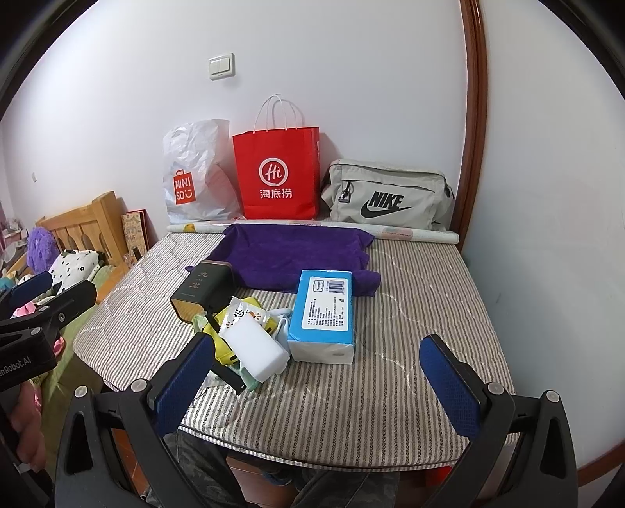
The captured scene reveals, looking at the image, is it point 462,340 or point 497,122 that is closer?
point 462,340

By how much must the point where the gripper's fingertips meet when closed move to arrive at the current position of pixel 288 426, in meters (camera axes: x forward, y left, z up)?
(0.133, 0.039, -0.171)

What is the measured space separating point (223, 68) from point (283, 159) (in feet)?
1.331

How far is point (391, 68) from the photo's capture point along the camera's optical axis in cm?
51.2

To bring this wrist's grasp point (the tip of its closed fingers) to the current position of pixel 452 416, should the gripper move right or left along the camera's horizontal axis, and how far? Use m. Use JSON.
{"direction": "right", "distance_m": 0.051}

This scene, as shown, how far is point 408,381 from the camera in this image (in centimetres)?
30.9

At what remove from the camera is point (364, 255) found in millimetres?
501

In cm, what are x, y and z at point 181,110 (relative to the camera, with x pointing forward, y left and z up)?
(61.7, 48.0, 54.7)

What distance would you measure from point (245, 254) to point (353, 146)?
0.459 metres

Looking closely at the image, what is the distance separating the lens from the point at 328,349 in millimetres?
314

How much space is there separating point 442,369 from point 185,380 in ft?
0.338

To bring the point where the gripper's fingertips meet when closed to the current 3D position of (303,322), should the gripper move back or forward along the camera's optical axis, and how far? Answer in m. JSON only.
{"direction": "forward", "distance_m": 0.202}

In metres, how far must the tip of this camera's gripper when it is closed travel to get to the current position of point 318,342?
0.188

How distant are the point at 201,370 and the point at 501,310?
2.235 ft

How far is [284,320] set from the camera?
34.2 centimetres

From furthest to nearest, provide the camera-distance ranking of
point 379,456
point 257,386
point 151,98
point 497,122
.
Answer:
point 151,98
point 497,122
point 257,386
point 379,456

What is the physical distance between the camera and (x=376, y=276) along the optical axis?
1.419 ft

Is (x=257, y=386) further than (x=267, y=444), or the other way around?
(x=257, y=386)

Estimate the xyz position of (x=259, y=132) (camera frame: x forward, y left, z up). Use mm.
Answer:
(570, 157, 360)

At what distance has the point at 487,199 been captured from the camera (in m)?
0.577

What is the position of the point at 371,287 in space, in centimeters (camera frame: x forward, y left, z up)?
(43.9, -10.0, -4.1)

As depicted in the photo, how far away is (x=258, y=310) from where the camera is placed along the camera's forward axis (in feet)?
1.120

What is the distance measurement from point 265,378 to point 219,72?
0.842 meters

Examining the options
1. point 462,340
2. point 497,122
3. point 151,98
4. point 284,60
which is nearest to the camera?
point 462,340

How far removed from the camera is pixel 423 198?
1.947 feet

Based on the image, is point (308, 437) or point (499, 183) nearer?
point (308, 437)
